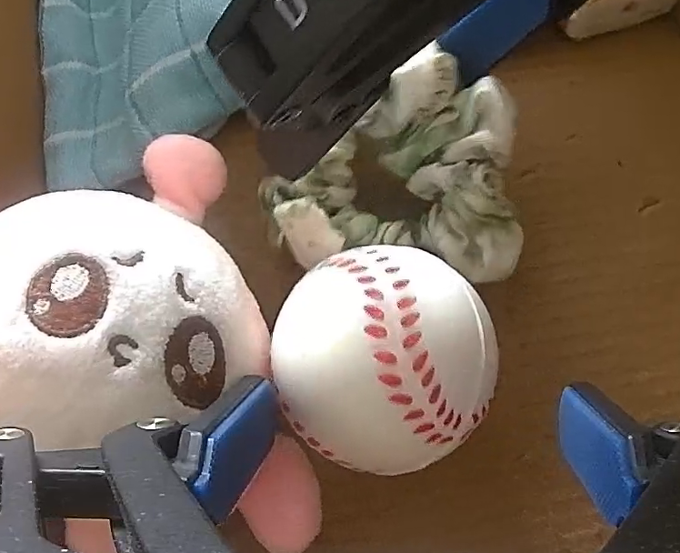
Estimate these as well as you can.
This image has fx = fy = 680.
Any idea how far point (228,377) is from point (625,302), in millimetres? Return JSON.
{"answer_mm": 124}

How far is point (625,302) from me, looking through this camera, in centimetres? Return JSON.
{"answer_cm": 20.1}

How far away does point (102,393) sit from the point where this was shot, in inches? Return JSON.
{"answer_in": 5.4}

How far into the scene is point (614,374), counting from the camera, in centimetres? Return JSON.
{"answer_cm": 19.4}

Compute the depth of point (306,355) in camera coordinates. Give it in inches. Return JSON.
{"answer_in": 5.5}

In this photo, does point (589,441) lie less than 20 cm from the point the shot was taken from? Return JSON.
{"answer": true}

